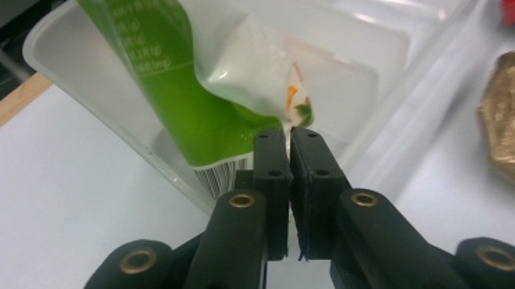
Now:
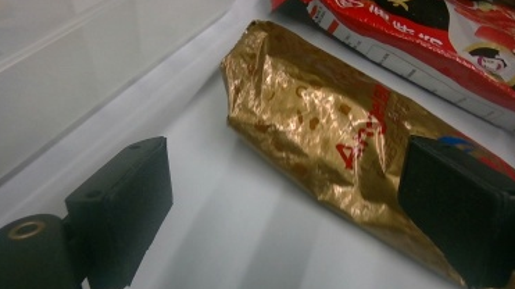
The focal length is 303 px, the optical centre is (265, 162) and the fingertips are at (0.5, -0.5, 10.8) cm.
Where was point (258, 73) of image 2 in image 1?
out of view
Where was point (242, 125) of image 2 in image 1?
[506, 166]
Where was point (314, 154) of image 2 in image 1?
out of view
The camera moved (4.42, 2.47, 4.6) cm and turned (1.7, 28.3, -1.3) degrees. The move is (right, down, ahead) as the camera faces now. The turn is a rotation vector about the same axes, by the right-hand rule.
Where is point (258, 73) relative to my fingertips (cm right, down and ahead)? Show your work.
In image 1: out of view, so can't triangulate
Depth ≈ 14.2 cm
Right of the camera = (x − centre x) × depth / focal length = (258 − 265) × 14.2 / 303 = -0.3 cm
Down from the camera = (y − centre y) × depth / focal length = (73 − 162) × 14.2 / 303 = -4.2 cm
From the fingertips = (right, down, depth) − fingertips = (-0.3, -4.2, 14.2) − (0.5, -0.5, 10.8) = (-0.8, -3.7, 3.4) cm
Would closing now pinch that exact spot? no
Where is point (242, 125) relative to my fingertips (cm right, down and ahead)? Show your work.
In image 1: (506, 166)
Lens distortion: small
Corrected for the turn = (506, 166) rotated by (-1.7, -28.3, 1.3) degrees = (319, 176)
Parallax in x = 319 − 242 = 77 px
Pixels from centre = 319 − 265 = 54 px
Depth = (focal length × move right − pixels from centre × move ahead) / parallax = (303 × 4.42 − 54 × 4.6) / 77 = (1339.26 − 248.4) / 77 = 1090.86 / 77 = 14.2 cm
Right of the camera = (x − centre x) × depth / focal length = (242 − 265) × 14.2 / 303 = -1.1 cm
Down from the camera = (y − centre y) × depth / focal length = (125 − 162) × 14.2 / 303 = -1.7 cm
From the fingertips = (right, down, depth) − fingertips = (-1.1, -1.7, 14.2) − (0.5, -0.5, 10.8) = (-1.6, -1.2, 3.4) cm
Would closing now pinch that exact spot? no
